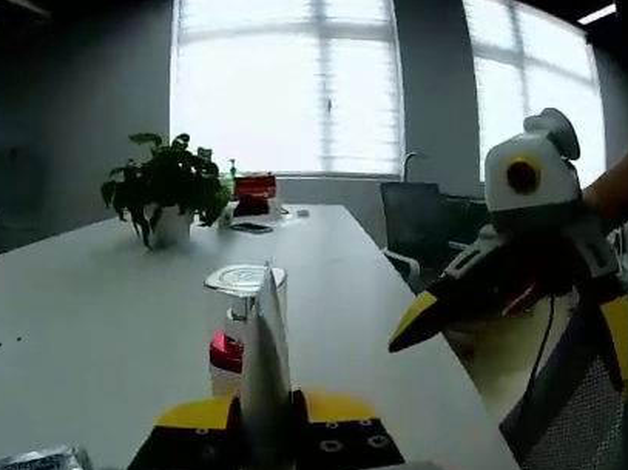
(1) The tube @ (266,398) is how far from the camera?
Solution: The tube @ (266,398) sits 8.9 cm from the camera.
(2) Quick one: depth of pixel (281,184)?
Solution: From where the picture was taken, pixel (281,184) is about 240.0 cm away.
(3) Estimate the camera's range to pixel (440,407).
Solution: The distance from the camera to pixel (440,407) is 28.1 cm.
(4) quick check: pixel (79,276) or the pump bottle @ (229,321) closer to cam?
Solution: Of pixel (79,276) and the pump bottle @ (229,321), the shallower in depth is the pump bottle @ (229,321).
